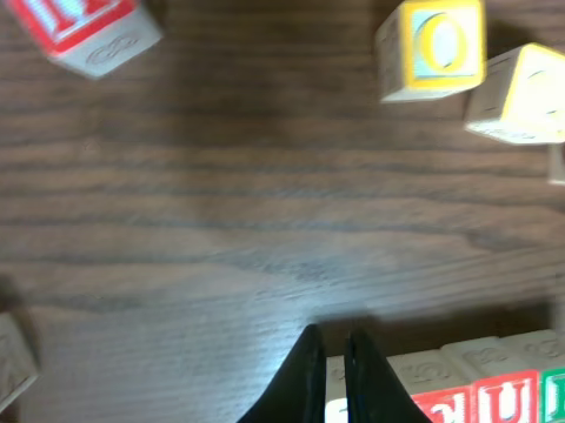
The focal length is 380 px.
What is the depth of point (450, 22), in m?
0.13
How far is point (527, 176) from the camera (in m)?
0.18
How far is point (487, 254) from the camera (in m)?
0.18
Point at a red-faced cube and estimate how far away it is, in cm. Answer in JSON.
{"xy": [90, 33], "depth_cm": 11.3}
